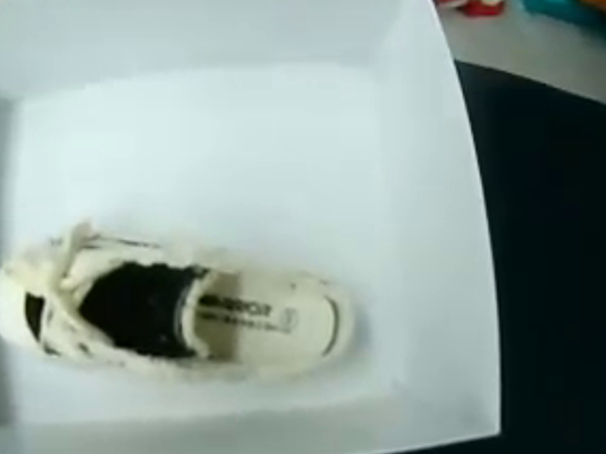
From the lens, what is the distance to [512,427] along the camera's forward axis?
0.342 metres

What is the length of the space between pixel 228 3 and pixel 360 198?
181 millimetres

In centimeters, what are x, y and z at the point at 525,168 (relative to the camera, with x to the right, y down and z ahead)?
(21.3, -6.7, 40.0)

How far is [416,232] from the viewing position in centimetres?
31.3

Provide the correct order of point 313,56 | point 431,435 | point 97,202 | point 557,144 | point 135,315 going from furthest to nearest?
point 557,144, point 313,56, point 97,202, point 135,315, point 431,435

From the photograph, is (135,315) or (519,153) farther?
(519,153)

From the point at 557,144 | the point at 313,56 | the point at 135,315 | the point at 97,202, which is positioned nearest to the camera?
the point at 135,315

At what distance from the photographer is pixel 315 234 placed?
1.156 feet

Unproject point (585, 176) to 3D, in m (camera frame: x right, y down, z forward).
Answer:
(0.297, -0.070, 0.412)

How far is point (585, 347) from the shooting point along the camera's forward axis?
1.212 ft

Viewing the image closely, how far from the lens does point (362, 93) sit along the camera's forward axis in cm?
38.5

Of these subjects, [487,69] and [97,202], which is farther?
[487,69]

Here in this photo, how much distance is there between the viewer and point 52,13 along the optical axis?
25.2cm

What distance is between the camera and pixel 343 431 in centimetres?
23.8

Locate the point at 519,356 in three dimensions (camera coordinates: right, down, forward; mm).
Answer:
(194, 103, 357)

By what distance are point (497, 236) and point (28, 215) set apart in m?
0.399

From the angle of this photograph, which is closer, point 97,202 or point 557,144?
point 97,202

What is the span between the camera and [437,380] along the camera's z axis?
0.898ft

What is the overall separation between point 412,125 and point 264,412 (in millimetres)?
234

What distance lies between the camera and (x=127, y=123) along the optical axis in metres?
0.353

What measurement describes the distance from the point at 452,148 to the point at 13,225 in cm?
33.2

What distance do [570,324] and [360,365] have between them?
0.712 ft

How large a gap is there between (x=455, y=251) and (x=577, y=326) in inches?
8.90
